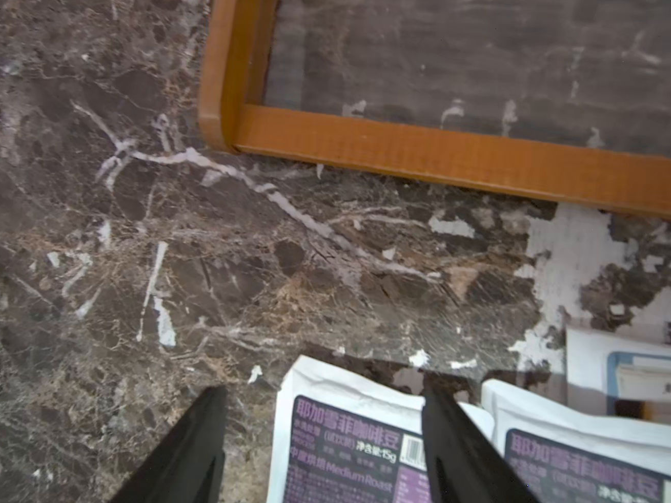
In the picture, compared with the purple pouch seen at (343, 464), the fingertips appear higher.
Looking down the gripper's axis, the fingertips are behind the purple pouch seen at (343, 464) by 0.03 m.
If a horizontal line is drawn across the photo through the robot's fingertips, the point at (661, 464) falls below it.
